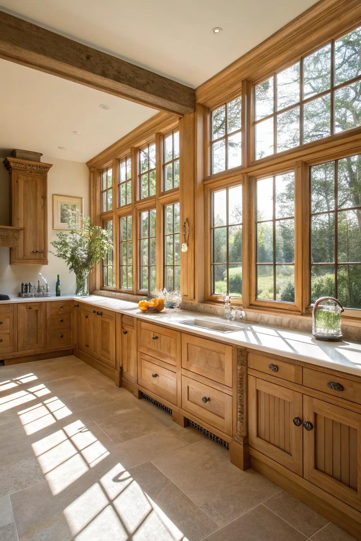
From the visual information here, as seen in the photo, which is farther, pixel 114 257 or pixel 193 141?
pixel 114 257

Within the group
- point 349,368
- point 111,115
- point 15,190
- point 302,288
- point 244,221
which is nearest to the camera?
point 349,368

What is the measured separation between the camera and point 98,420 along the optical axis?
302cm

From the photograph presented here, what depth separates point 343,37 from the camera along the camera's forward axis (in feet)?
8.04

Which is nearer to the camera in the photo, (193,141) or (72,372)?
(193,141)

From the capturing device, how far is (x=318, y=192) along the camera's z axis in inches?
102

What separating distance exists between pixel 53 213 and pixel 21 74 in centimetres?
273

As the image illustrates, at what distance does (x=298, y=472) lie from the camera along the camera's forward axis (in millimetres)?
1956

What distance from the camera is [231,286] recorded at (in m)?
3.41

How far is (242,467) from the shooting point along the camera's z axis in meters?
2.28

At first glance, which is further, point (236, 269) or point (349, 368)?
point (236, 269)

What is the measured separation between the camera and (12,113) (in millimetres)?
4148

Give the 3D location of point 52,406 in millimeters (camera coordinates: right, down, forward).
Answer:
(-1230, 1311, 3318)

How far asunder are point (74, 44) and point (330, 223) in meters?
2.55

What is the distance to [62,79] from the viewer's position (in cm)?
338

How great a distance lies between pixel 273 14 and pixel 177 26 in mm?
724

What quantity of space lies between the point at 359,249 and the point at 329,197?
45cm

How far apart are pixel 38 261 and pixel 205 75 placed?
364cm

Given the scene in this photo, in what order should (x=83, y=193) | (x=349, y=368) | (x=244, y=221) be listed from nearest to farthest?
1. (x=349, y=368)
2. (x=244, y=221)
3. (x=83, y=193)

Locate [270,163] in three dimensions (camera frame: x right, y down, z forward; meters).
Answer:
(0.76, -0.90, 2.91)

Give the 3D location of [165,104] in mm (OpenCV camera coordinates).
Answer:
(-150, -1709, 3539)

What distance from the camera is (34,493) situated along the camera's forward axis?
6.75 feet

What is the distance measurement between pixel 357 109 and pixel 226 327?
6.10 feet
